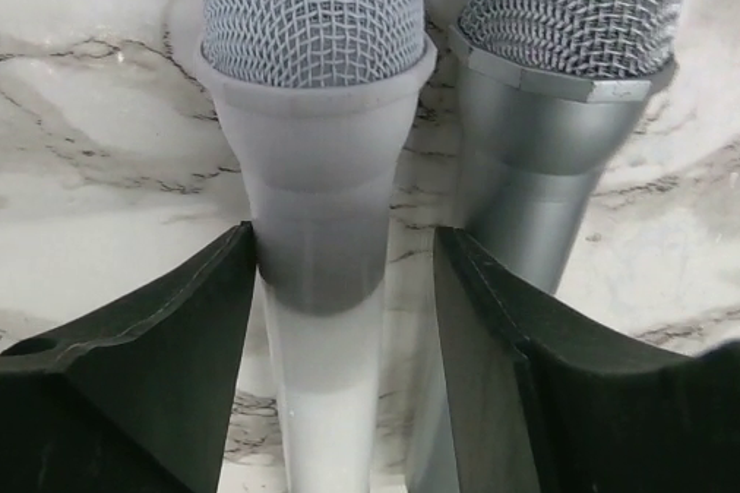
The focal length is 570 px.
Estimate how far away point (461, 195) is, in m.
0.147
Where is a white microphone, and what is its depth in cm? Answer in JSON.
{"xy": [316, 56], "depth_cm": 10.5}
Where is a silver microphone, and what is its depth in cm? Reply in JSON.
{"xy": [563, 34], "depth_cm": 10.9}
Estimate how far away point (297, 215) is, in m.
0.125
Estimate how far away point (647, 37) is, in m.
0.112
